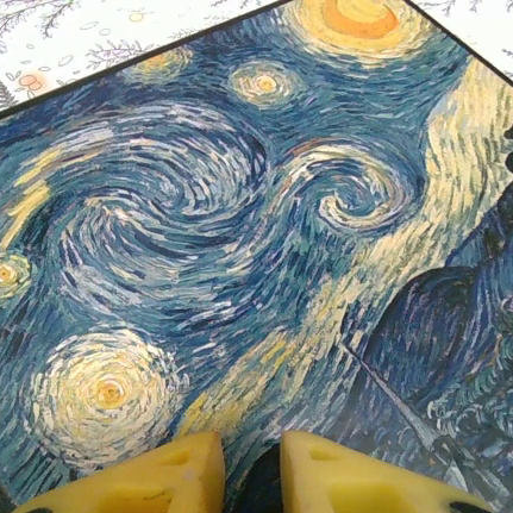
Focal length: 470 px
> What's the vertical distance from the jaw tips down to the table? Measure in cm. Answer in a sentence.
The tips are 8.7 cm up.
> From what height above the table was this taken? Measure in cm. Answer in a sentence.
It's 18.6 cm up.
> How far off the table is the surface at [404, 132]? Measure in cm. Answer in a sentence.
It's 8.1 cm up.
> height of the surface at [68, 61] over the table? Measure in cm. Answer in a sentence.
Its height is 0.0 cm.
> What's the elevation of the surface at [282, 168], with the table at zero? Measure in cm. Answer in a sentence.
Its height is 7.8 cm.
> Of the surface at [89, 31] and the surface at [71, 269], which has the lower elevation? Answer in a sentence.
It's the surface at [89, 31].
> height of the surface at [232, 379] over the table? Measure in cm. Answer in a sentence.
Its height is 8.2 cm.
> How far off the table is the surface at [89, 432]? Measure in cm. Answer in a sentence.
It's 8.4 cm up.
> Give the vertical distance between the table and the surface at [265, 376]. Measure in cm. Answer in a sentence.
Its height is 8.2 cm.
